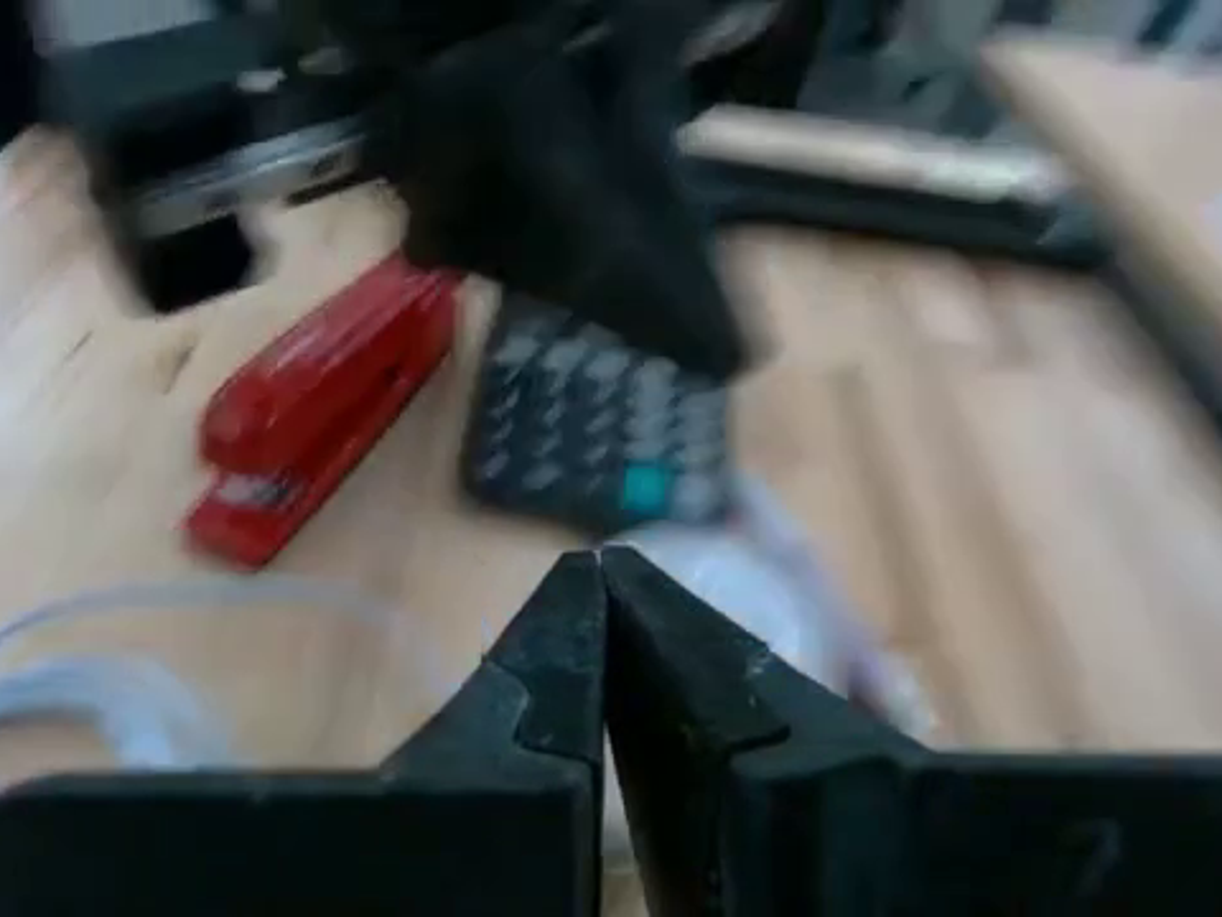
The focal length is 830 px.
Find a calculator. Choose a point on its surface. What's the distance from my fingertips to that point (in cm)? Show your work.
Where the fingertips would meet: at (602, 600), depth ≈ 10.9 cm
Calculator: at (599, 436), depth ≈ 36.7 cm
Forward = object depth − fingertip depth = 36.7 − 10.9 = 25.8 cm
Right of the fingertips ≈ 2.4 cm
Down from the fingertips ≈ -2.8 cm
Total distance = √(forward² + right² + down²) = √(25.8² + 2.4² + (-2.8)²) = 26.1 cm
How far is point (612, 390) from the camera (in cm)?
38.3
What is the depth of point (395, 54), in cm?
15.5
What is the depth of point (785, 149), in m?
0.63
